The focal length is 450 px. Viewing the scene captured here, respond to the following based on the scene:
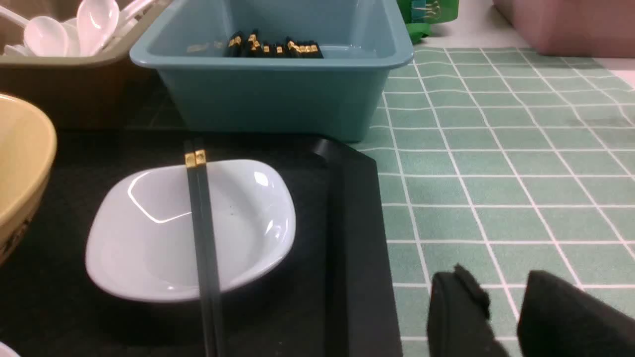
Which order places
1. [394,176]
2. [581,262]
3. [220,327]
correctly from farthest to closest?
[394,176] → [581,262] → [220,327]

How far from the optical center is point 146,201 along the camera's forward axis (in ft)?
1.057

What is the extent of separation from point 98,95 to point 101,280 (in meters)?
0.206

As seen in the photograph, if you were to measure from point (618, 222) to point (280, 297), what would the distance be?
0.818ft

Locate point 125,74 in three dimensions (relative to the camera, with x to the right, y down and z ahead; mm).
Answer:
(-183, -102, 411)

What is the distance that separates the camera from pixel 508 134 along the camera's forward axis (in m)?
0.428

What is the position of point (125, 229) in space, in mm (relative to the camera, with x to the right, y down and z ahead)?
(-133, 29, 300)

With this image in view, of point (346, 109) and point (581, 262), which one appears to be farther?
point (346, 109)

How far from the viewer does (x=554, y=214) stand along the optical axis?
33.6cm

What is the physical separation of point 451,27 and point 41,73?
1.771 ft

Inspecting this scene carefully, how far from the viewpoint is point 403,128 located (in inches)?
17.32

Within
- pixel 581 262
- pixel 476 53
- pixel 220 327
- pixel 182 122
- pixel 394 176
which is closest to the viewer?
pixel 220 327

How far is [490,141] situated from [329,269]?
22.2 cm

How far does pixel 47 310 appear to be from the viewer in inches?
10.51

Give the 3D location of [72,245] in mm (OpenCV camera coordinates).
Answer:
(-176, 40, 312)

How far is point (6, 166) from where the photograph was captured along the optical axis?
0.978 feet

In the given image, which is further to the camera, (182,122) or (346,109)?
(182,122)

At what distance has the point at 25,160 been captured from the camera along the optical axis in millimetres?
282

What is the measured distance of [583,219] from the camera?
330mm

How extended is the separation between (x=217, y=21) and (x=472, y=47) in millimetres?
337

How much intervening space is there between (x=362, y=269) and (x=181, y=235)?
0.135m

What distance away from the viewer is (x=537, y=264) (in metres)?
0.296

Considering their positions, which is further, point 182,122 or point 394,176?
point 182,122
